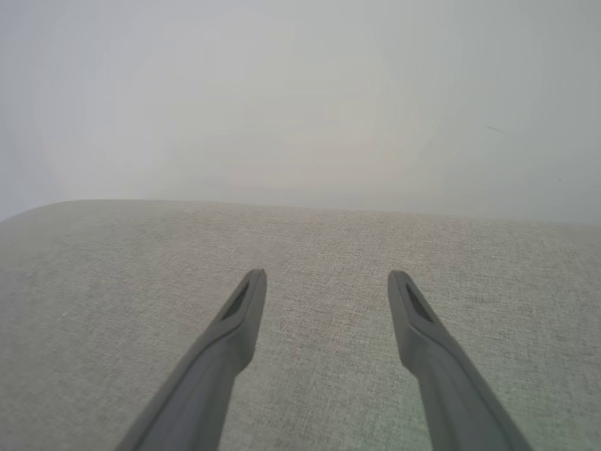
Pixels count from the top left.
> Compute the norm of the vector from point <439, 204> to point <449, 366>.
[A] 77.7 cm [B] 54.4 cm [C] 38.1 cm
C
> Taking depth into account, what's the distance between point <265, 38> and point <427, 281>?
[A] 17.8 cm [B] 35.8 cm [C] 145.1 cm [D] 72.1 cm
B
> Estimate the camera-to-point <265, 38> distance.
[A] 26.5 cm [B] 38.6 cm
B
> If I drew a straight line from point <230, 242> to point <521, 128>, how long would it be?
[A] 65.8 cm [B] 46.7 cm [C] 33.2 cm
C
